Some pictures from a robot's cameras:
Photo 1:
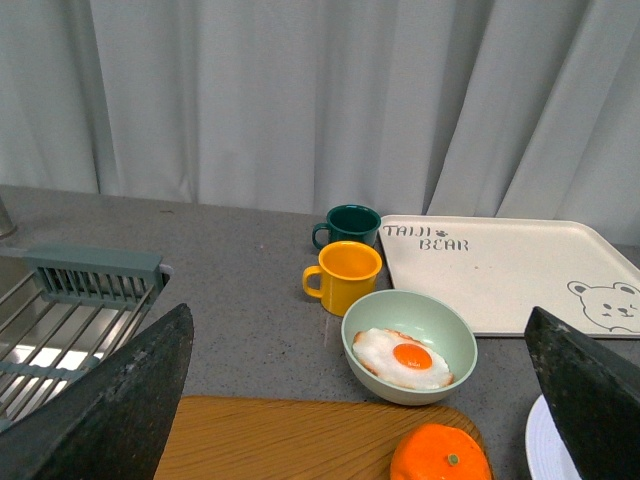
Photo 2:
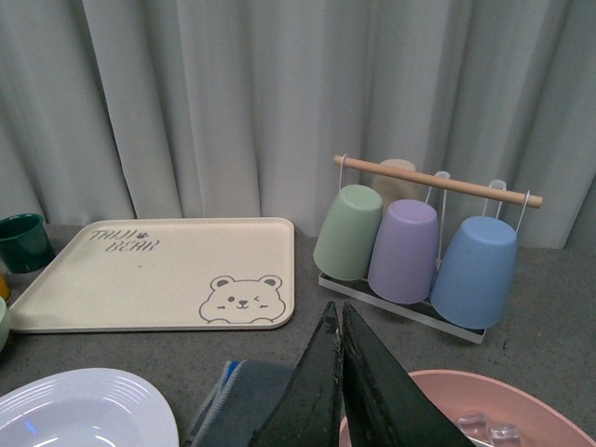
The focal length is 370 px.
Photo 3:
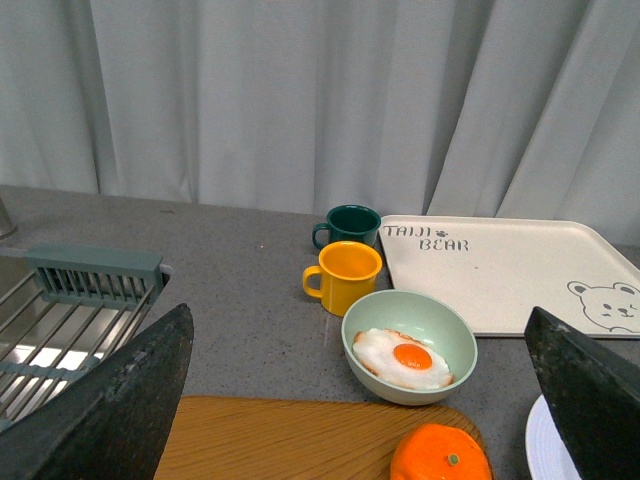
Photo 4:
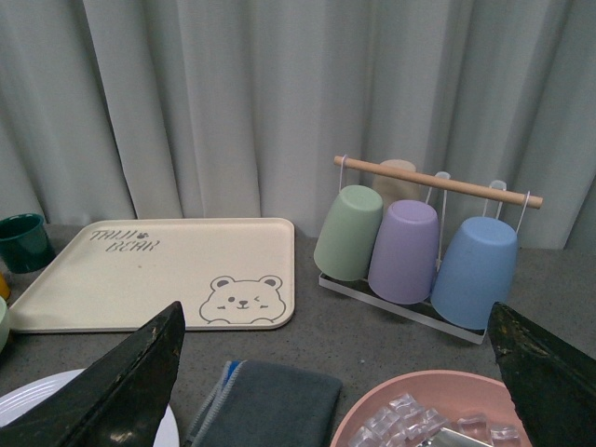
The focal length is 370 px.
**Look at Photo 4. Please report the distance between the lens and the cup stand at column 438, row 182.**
about 0.464 meters

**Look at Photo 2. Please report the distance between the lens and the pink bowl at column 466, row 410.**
about 0.301 meters

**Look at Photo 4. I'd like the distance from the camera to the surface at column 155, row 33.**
about 0.531 meters

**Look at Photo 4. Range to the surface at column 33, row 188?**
about 0.678 meters

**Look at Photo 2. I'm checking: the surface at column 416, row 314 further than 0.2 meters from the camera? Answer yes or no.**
yes

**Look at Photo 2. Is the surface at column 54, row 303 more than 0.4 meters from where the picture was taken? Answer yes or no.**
yes

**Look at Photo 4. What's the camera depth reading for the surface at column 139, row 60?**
about 0.526 meters

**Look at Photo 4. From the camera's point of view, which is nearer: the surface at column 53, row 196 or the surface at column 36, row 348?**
the surface at column 36, row 348

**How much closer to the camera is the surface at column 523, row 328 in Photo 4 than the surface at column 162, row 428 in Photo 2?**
0.243 meters

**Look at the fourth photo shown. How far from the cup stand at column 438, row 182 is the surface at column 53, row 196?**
about 0.669 meters

